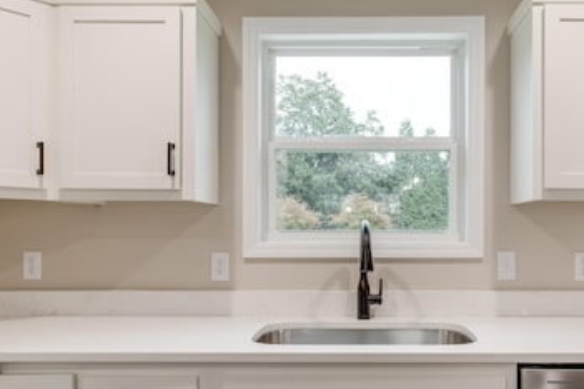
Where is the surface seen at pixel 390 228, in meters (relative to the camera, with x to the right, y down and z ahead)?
(0.43, 0.15, 2.60)

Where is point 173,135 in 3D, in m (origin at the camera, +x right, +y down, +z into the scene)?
(-0.42, -0.21, 2.26)

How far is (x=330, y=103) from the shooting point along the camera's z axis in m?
2.69

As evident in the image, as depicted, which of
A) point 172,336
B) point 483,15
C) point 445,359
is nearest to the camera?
point 445,359

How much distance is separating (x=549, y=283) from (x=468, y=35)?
1097 millimetres

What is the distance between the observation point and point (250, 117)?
260 cm

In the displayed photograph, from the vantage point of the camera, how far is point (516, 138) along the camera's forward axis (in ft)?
7.65

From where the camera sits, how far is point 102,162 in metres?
2.30

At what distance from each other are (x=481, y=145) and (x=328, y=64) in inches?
30.2

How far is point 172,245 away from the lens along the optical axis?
261cm

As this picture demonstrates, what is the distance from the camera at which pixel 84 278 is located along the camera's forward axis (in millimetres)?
2635

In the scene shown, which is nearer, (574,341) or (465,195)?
(574,341)

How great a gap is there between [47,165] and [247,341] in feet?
3.29

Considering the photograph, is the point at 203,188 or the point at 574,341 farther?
the point at 203,188

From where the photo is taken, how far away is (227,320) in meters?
2.45

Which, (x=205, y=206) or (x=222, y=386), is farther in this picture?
(x=205, y=206)

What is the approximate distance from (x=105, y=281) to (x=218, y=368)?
3.19 feet

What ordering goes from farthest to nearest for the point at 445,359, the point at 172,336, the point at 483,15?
1. the point at 483,15
2. the point at 172,336
3. the point at 445,359

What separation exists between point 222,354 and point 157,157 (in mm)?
813

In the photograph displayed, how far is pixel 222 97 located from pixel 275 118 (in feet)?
0.82

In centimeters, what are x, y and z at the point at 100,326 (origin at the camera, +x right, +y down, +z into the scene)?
(-71, 50, 233)

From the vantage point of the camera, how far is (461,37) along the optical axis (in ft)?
8.33

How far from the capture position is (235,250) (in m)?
2.58
